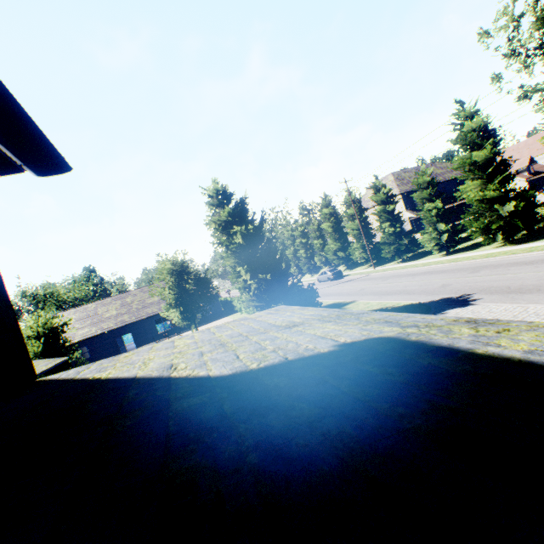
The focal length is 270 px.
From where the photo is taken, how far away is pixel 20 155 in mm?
3623

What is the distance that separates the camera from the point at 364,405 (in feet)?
5.12

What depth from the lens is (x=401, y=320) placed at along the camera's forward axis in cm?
397

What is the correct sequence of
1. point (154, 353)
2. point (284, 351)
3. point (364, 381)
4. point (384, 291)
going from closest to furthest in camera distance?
point (364, 381) → point (284, 351) → point (154, 353) → point (384, 291)

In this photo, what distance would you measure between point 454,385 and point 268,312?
6.48 meters

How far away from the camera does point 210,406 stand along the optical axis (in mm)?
1848

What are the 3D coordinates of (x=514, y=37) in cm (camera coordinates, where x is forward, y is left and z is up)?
(2650, -2364, 2281)

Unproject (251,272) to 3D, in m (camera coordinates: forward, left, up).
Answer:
(16.36, 1.25, -0.03)

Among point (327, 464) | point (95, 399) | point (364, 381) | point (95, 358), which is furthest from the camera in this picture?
point (95, 358)

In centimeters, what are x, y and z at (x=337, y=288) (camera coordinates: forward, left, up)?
(2938, -702, -179)

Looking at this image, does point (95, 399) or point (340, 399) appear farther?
point (95, 399)

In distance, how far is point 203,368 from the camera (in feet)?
9.32

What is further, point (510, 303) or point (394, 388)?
point (510, 303)

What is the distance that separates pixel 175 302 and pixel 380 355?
62.0 ft

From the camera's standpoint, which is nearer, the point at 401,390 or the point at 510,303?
the point at 401,390

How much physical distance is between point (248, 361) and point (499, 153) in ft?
94.8

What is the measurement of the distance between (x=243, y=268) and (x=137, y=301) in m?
29.0

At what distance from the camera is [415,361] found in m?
2.16

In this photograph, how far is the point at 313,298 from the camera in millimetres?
15148

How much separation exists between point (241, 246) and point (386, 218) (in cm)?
2290

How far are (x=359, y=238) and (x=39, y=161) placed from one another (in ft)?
123

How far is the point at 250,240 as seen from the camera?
15141mm

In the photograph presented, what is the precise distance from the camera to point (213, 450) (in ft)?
4.33
